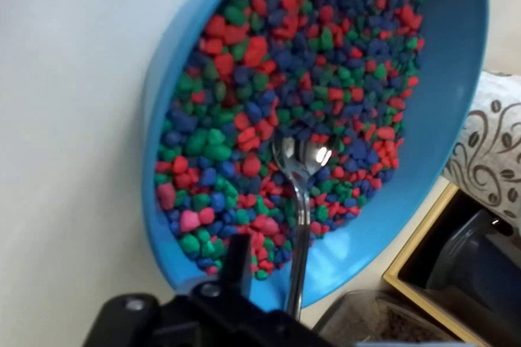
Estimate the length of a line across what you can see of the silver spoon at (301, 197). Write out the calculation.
Actual span ≈ 7.4 cm
Opposite edges: (301, 141), (301, 297)
Apparent span = 297 - 141 = 156 px
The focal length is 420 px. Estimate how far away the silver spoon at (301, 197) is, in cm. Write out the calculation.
Depth = focal length × actual span / apparent span = 420 × 7.4 / 156 = 19.9 cm
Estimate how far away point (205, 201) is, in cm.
16.5
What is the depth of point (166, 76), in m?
0.109
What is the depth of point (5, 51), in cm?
13.6
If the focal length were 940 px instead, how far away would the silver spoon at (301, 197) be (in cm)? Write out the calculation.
Depth = focal length × actual span / apparent span = 940 × 7.4 / 156 = 44.6 cm
